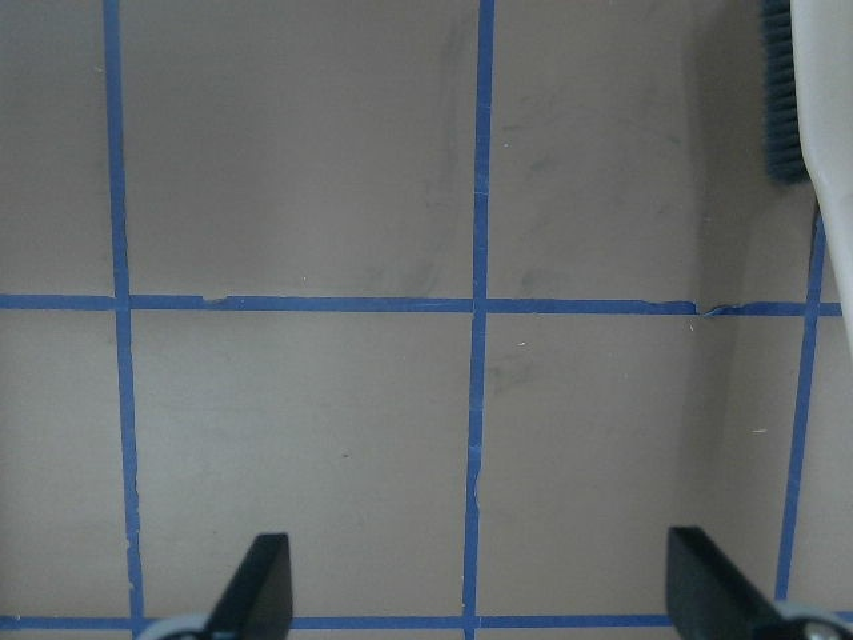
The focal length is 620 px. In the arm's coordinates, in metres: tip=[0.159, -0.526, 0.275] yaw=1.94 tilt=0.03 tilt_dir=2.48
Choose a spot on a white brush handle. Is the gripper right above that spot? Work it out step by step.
White brush handle: pixel (821, 23)
Going straight down, the gripper lands at: (437, 372)
Gap right in the image ~ 0.228 m
Gap up in the image ~ 0.213 m
Image right, in the arm's axes = (cos(yaw), sin(yaw)) = (cos(1.94), sin(1.94)) = (-0.361, 0.933)
Image up, in the arm's axes = (-sin(yaw), cos(yaw)) = (-0.933, -0.361)
Move = gap right * image right + gap up * image up = 0.228 * (-0.361, 0.933) + 0.213 * (-0.933, -0.361) = (-0.281, 0.136) m
Goal = tip + move = (0.159, -0.526) + (-0.281, 0.136) = (-0.122, -0.390) m
Length of the move = sqrt((-0.281)**2 + 0.136**2) = 0.312 m
Lined up (within 0.02 m)? 0.312 >= 0.02, so no
